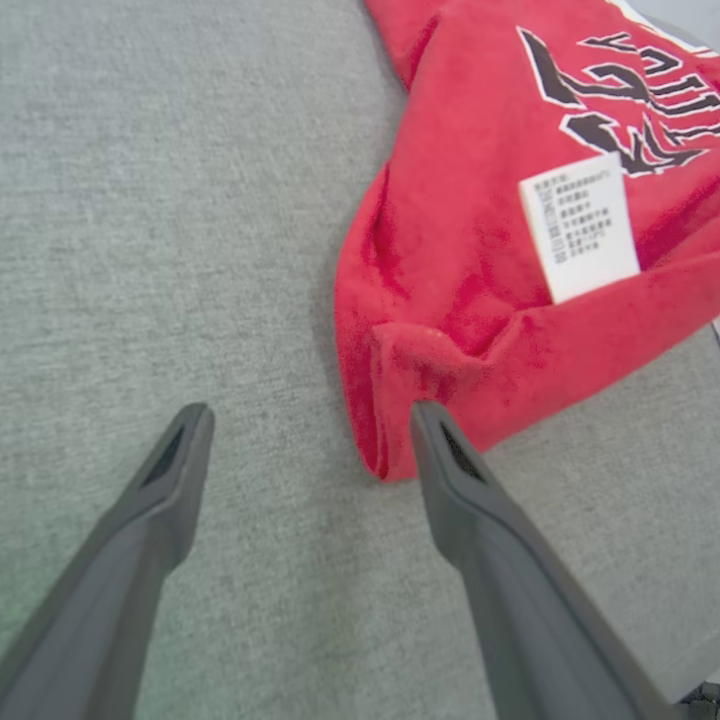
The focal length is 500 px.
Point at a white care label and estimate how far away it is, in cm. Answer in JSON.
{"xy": [578, 227], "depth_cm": 12.2}
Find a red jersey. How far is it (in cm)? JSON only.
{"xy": [461, 296], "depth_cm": 13.2}
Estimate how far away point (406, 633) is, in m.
0.11
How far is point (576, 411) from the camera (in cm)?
15.5
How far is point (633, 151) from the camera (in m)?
0.21
